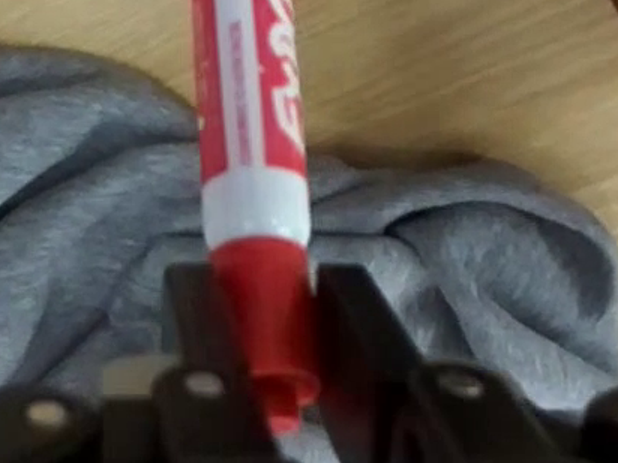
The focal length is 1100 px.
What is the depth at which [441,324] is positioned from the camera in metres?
0.382

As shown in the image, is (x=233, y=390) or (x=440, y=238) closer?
(x=233, y=390)

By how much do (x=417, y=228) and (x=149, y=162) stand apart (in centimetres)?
9.0

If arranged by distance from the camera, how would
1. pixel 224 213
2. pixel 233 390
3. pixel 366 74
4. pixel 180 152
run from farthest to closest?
pixel 366 74 > pixel 180 152 > pixel 224 213 > pixel 233 390

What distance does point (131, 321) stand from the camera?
368mm

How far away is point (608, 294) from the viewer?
39.6 cm

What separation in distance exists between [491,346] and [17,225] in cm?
15.7

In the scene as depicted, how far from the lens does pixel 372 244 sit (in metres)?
0.367

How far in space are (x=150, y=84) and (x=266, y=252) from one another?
0.727ft

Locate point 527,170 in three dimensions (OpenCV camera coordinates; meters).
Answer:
(0.075, -0.022, 0.420)

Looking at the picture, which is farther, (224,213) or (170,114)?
(170,114)

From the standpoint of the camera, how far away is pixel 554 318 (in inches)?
15.51

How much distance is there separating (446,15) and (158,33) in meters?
0.096

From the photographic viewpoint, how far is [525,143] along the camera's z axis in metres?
0.414

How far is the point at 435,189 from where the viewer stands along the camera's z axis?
37.1cm

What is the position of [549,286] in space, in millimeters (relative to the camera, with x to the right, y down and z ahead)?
(77, 18, 391)

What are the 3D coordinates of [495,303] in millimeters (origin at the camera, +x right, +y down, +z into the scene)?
(59, 23, 384)

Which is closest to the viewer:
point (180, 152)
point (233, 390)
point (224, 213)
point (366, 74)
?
point (233, 390)

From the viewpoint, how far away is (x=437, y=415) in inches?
5.02

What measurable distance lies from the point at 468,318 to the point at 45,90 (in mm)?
155

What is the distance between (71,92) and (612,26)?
179 mm

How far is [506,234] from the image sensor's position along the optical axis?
0.384m
